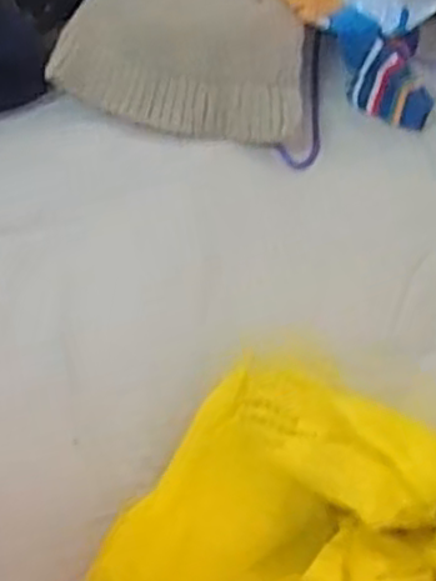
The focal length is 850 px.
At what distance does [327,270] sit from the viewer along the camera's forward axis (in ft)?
2.206

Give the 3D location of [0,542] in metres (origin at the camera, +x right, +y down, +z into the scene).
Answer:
(-0.148, 0.172, 0.581)

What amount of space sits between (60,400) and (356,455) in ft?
0.729

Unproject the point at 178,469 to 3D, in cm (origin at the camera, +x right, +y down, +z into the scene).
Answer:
(-2.7, 12.0, 57.5)

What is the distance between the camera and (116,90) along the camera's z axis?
70.1 centimetres

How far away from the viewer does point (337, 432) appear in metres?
0.535

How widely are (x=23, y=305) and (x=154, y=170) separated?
0.505 feet

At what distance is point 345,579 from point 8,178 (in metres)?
0.394

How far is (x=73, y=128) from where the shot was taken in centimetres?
70.3

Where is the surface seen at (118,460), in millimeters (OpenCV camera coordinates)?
(-71, 119, 601)

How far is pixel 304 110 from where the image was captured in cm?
70.7

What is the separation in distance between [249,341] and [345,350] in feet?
0.242

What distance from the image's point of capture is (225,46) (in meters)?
0.693

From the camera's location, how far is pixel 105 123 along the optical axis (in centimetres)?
70.7

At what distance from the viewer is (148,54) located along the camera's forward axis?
69.6 centimetres

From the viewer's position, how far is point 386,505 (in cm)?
51.0
